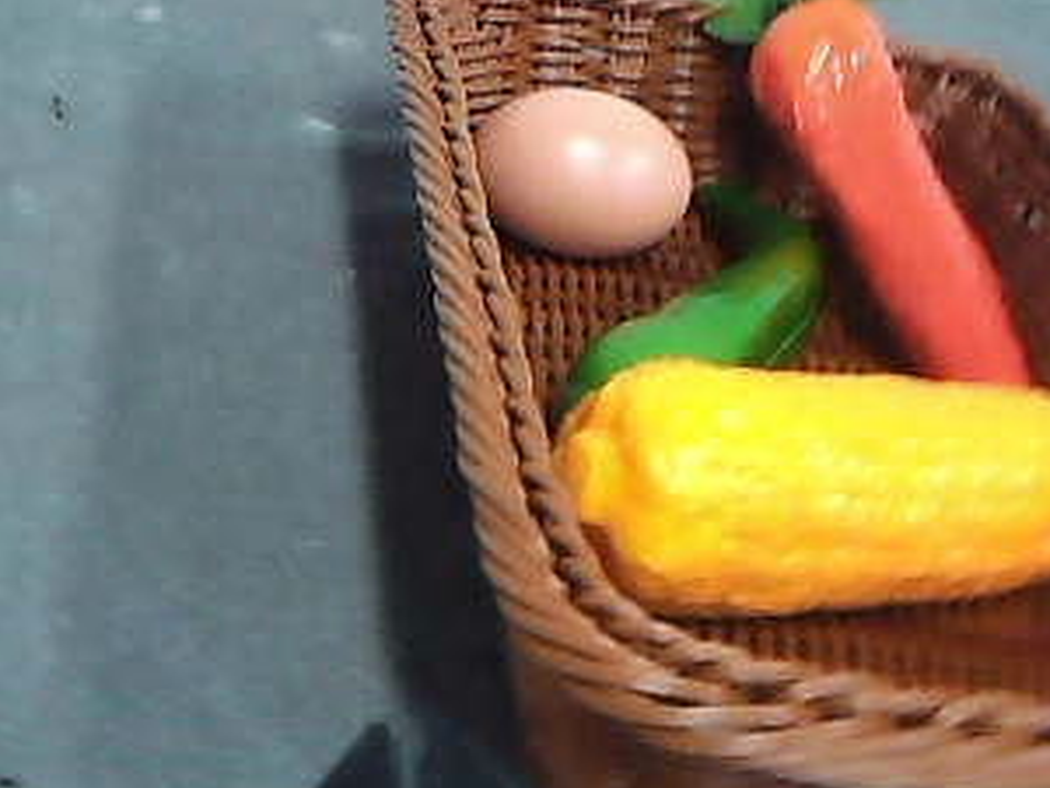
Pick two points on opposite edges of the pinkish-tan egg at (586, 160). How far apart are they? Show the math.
Actual size: about 4.4 cm
Edges: (586, 89), (586, 257)
Size in the image = 257 - 89 = 168 px
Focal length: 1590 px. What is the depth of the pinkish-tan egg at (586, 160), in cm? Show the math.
Distance from the camera = focal length * actual size / size in the image = 1590 * 4.4 / 168 = 41.6 cm
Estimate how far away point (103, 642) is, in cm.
29.1
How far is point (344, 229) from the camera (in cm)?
44.1
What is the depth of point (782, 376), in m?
0.306
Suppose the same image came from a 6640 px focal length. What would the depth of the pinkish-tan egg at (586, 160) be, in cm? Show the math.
Distance from the camera = focal length * actual size / size in the image = 6640 * 4.4 / 168 = 173.9 cm
